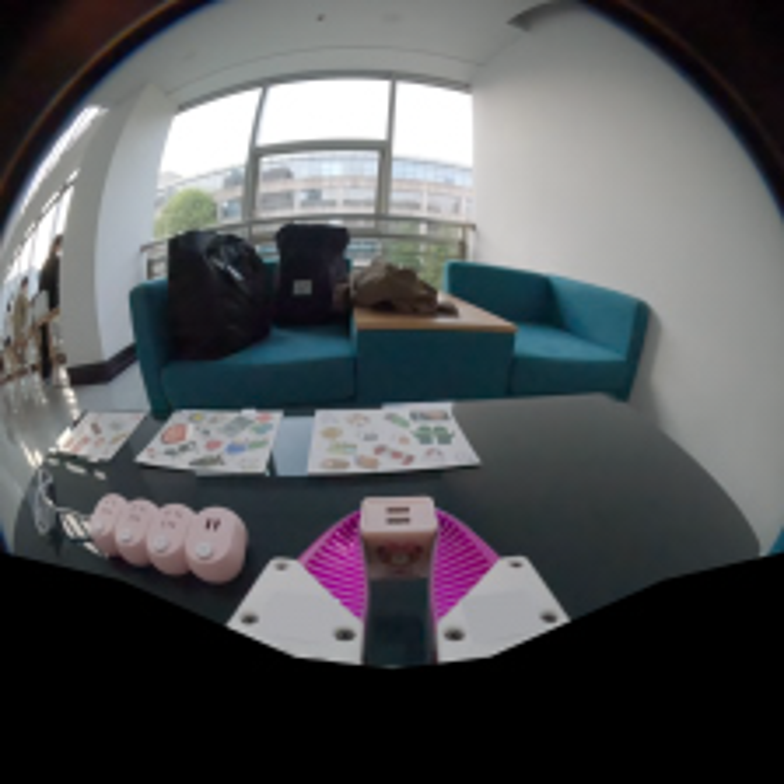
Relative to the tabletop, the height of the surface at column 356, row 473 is 0 centimeters.
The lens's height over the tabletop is 24 centimeters.
